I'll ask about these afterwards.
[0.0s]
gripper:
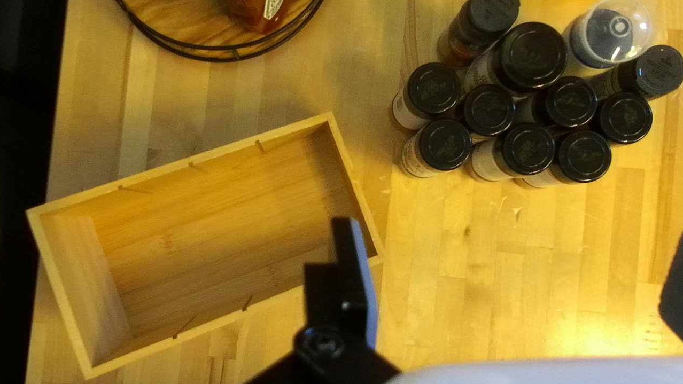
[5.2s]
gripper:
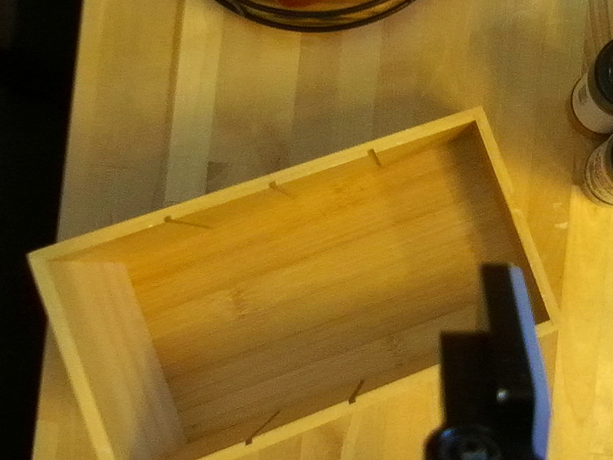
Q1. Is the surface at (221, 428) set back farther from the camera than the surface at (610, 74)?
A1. Yes

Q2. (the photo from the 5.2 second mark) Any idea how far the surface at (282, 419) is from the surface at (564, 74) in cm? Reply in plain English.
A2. About 30.0 centimetres.

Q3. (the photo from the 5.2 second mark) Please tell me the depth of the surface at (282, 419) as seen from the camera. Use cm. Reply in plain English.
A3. It's 50.4 centimetres away.

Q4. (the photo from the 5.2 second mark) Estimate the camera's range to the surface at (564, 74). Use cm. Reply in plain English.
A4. Its depth is about 56.3 centimetres.

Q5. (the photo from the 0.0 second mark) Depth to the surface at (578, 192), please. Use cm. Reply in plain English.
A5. It's about 59.9 centimetres away.

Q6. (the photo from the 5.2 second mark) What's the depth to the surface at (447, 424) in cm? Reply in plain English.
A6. Its depth is about 11.2 centimetres.

